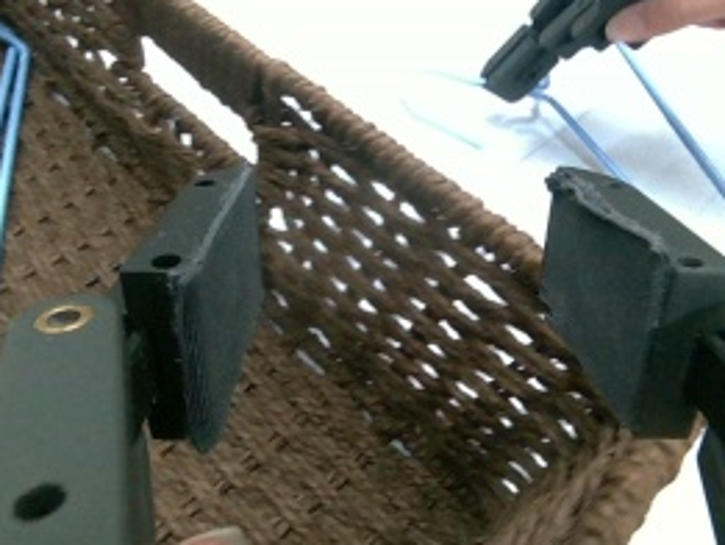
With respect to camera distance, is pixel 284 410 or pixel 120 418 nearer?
pixel 120 418

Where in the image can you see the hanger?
(673, 154)

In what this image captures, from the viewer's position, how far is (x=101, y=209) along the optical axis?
278 millimetres

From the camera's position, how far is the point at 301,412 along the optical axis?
0.233m

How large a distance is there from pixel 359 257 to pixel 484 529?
0.109m

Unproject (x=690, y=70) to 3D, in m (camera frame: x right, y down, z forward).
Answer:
(0.239, -0.147, 0.435)

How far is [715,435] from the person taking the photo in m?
0.079

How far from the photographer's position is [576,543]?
0.345 feet

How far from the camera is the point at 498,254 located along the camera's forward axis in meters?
0.151

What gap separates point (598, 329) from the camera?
0.098m

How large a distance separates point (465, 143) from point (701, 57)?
0.236m

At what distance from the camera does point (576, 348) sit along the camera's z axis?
0.106 metres

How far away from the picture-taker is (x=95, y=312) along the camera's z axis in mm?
77

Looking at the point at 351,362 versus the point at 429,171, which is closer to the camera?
the point at 429,171

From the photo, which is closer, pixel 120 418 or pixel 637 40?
pixel 120 418

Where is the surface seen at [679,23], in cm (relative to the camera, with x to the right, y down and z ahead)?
(14.8, -11.6, 27.8)

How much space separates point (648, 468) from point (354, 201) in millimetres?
109

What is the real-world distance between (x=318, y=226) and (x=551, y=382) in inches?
3.53
